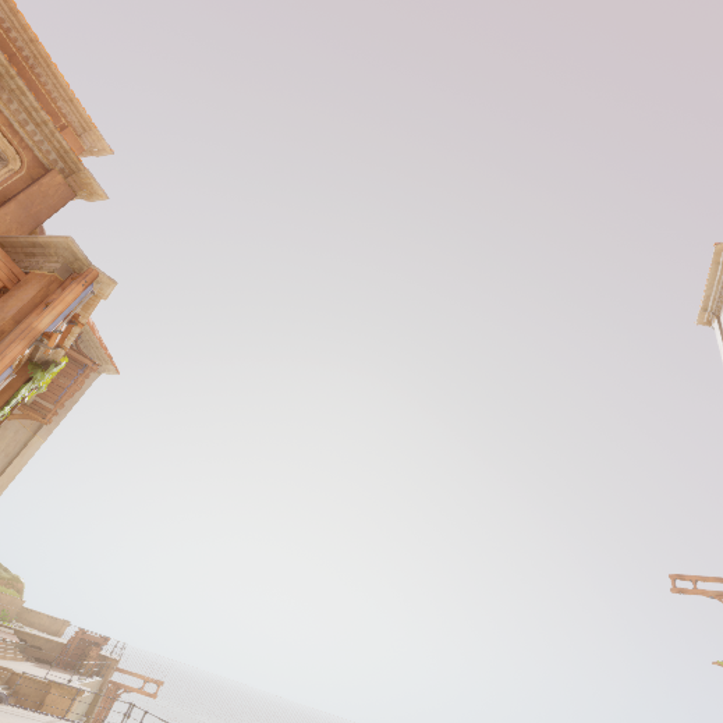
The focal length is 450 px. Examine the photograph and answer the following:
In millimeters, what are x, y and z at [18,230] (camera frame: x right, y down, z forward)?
(-8838, -3281, 12117)

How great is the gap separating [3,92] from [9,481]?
46.6 feet

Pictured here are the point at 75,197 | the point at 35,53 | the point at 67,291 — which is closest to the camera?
the point at 67,291

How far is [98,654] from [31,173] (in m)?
29.3

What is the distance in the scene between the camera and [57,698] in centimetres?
1895

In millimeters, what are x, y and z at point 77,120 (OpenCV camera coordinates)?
(-10063, -8421, 16885)

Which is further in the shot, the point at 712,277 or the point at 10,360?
the point at 712,277

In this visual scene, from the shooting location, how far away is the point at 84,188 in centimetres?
1379

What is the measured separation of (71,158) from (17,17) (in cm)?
568

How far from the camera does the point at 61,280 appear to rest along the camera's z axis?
10014mm

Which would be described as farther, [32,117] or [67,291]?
[32,117]

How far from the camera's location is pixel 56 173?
13.0 metres

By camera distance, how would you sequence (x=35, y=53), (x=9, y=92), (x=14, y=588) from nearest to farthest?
(x=9, y=92) → (x=35, y=53) → (x=14, y=588)

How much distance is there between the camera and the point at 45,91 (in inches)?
629

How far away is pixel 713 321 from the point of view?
18.2m

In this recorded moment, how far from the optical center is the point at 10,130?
40.0ft

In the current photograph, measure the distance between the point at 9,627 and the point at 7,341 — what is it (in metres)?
25.7

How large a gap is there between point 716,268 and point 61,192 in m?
22.5

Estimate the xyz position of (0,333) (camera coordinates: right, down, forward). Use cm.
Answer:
(-695, -46, 891)

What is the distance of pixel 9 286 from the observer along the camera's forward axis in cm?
978

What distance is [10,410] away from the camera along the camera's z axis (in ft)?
43.9

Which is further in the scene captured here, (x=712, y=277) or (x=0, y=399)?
(x=712, y=277)

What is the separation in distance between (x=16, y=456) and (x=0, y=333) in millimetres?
12642
